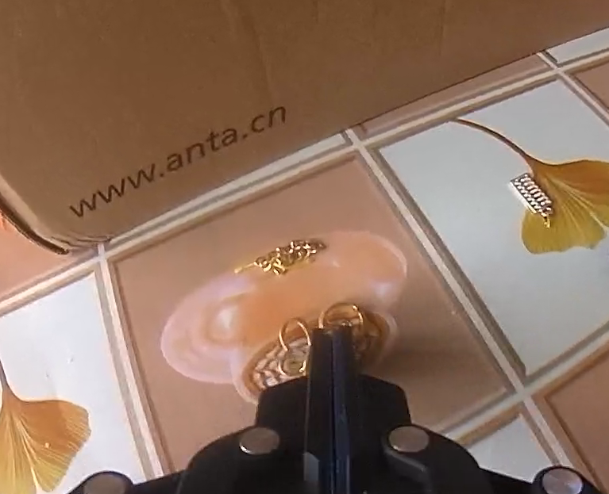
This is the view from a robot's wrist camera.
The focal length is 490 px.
The estimated depth of the gold filigree pendant at pixel <293, 356> from the camera is 5 in.
In this image, the depth of the cardboard box at pixel <259, 10> is roughly 5 in.
The distance of the gold filigree pendant at pixel <293, 356> from the cardboard box at pixel <259, 10> is about 4 in.
The spot at pixel <259, 162> is at a depth of 6 in.
In the comparison between the spot at pixel <545, 379> and the spot at pixel <341, 431>, the closer to the camera is the spot at pixel <341, 431>.
Subtracting the depth of the spot at pixel <113, 480> from that of the spot at pixel <78, 135> gives 2 in.
The distance between the lens and the spot at pixel <553, 164> is 6 in.
The z-distance from the camera to the spot at pixel <113, 162> is 5 in.
